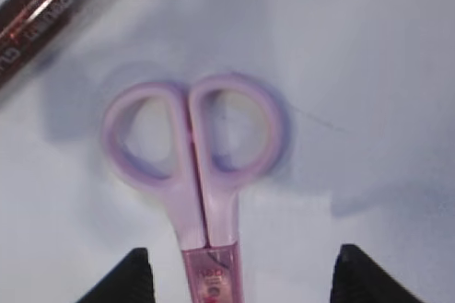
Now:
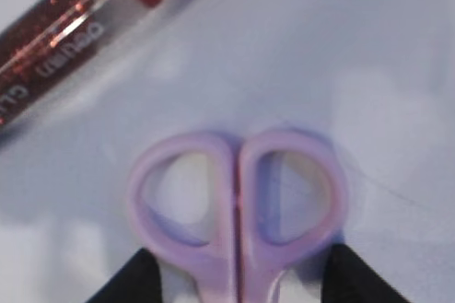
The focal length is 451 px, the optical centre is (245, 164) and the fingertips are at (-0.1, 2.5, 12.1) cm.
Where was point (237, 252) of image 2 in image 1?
[197, 179]
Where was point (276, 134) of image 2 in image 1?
[216, 77]
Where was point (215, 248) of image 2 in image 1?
[179, 177]
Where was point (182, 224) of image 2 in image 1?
[151, 162]
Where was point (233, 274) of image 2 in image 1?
[196, 198]
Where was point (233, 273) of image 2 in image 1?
[196, 197]
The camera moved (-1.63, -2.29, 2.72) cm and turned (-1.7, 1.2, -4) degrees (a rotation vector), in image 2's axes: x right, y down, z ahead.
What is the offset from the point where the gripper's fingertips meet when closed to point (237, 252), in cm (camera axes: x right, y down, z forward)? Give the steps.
In image 1: (197, 179)
Lens distortion: small
Without the rotation = (197, 179) rotated by (1.7, -1.2, 4) degrees = (187, 162)
Parallax in y = 162 - 252 = -90 px
Pixels from centre = 162 - 164 = -2 px
Depth = (focal length · move down - pixels from centre · move ahead) / parallax = (451 · (-2.29) - (-2) · 2.72) / (-90) = (-1032.79 - (-5.44)) / (-90) = -1027.35 / (-90) = 11.4 cm
Right of the camera = (x - centre x) · depth / focal length = (237 - 245) · 11.4 / 451 = -0.2 cm
Down from the camera = (y - centre y) · depth / focal length = (252 - 164) · 11.4 / 451 = 2.2 cm
From the fingertips = (right, down, depth) - fingertips = (-0.2, 2.2, 11.4) - (-0.1, 2.5, 12.1) = (-0.1, -0.3, -0.7) cm
Between the fingers? yes
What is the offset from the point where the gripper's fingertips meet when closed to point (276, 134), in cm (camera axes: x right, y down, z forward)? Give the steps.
In image 1: (216, 77)
Lens distortion: small
Without the rotation = (216, 77) rotated by (1.7, -1.2, 4) degrees = (213, 61)
Parallax in y = 61 - 134 = -73 px
Pixels from centre = 61 - 164 = -103 px
Depth = (focal length · move down - pixels from centre · move ahead) / parallax = (451 · (-2.29) - (-103) · 2.72) / (-73) = (-1032.79 - (-280.16)) / (-73) = -752.63 / (-73) = 10.3 cm
Right of the camera = (x - centre x) · depth / focal length = (276 - 245) · 10.3 / 451 = 0.7 cm
Down from the camera = (y - centre y) · depth / focal length = (134 - 164) · 10.3 / 451 = -0.7 cm
From the fingertips = (right, down, depth) - fingertips = (0.7, -0.7, 10.3) - (-0.1, 2.5, 12.1) = (0.8, -3.2, -1.8) cm
Between the fingers? no
